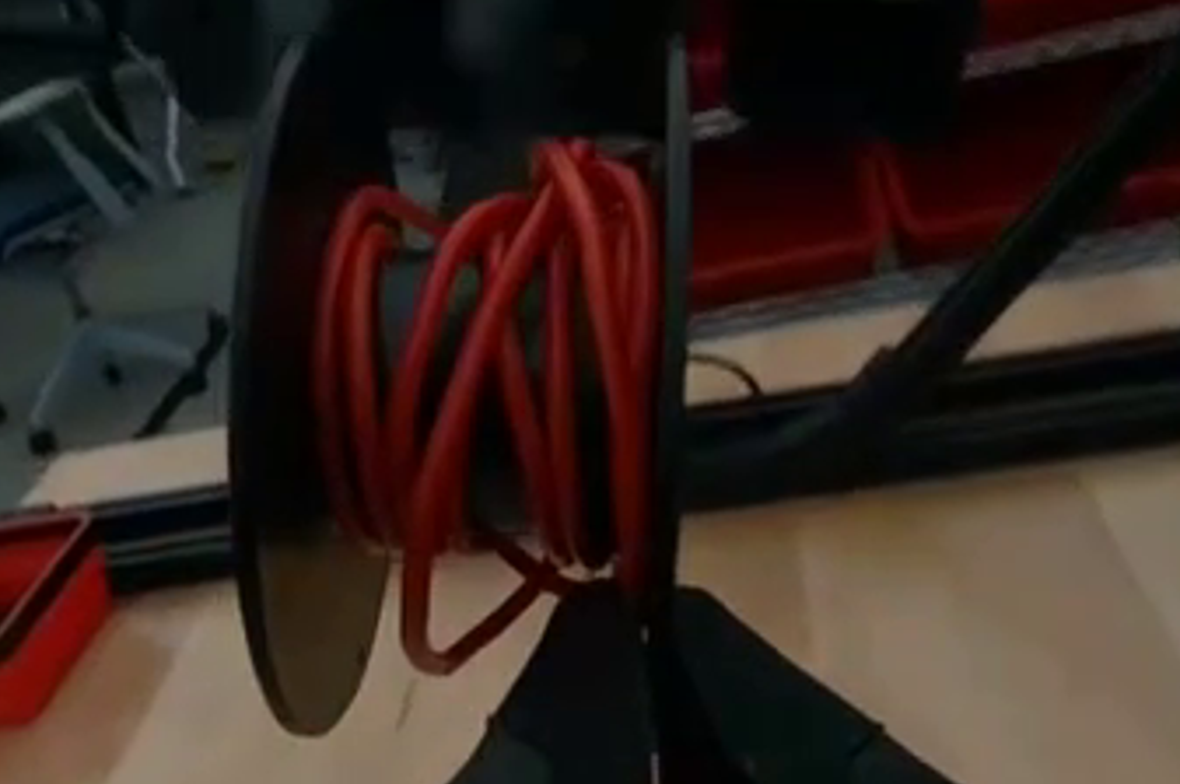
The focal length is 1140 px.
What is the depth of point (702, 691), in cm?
8.3
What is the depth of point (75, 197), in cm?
277.7
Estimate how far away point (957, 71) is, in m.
0.21
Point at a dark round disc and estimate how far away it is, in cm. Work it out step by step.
Position in the image: (309, 575)
Edge pixels: (306, 733), (312, 40)
Span in pixels = sqrt((312 - 306)^2 + (733 - 40)^2) = 693 px
True span ≈ 7.1 cm
Depth = focal length * true span / span in pixels = 1140 * 7.1 / 693 = 11.7 cm
